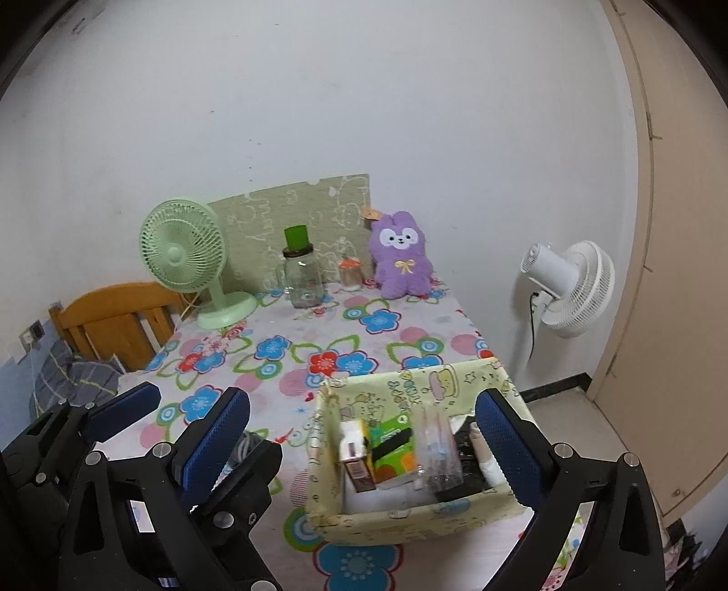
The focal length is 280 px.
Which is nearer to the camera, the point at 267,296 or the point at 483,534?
the point at 483,534

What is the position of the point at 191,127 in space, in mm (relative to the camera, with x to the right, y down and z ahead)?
(-459, -497, 528)

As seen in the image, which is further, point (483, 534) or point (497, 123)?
point (497, 123)

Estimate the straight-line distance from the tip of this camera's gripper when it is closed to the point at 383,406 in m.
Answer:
0.177

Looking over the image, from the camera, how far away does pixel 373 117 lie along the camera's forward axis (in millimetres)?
570

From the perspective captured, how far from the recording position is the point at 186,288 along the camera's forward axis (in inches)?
21.07

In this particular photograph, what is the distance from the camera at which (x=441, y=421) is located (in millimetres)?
259

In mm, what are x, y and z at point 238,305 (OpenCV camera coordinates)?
(-309, -15, 657)

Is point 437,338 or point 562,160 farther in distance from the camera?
point 562,160

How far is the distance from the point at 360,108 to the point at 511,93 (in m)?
0.439

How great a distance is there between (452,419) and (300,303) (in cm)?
44.4

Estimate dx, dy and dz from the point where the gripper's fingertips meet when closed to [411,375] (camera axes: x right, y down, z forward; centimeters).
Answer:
(5.0, 2.9, 15.1)

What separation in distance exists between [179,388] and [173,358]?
0.126 m

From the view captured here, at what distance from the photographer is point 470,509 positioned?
15.0 centimetres

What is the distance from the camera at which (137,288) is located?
69.6 centimetres

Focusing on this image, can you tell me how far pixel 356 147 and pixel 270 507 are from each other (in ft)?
2.383

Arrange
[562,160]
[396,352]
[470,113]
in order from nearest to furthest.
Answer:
[396,352] < [470,113] < [562,160]

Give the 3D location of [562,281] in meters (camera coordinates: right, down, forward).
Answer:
(0.525, -0.079, 0.596)

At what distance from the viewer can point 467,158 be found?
624 millimetres

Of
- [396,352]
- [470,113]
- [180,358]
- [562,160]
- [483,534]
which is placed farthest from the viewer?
[562,160]

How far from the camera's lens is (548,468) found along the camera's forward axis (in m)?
0.057

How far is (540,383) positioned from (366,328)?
1.010 metres

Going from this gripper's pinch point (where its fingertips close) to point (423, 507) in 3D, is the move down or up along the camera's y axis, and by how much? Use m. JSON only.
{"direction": "down", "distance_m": 0.097}

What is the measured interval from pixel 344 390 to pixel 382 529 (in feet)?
0.500

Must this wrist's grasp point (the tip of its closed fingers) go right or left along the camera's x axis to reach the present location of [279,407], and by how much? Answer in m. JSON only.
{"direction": "left", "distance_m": 0.122}

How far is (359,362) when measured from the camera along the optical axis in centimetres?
45.7

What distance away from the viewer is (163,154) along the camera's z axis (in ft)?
1.799
